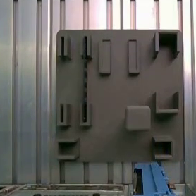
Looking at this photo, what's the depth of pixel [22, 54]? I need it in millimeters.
490mm
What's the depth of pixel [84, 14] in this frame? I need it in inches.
19.1in
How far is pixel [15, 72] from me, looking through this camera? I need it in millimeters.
490mm
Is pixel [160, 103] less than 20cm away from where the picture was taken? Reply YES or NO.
NO
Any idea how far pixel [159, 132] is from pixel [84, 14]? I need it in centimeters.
23.5cm
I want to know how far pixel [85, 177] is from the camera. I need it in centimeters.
46.0cm
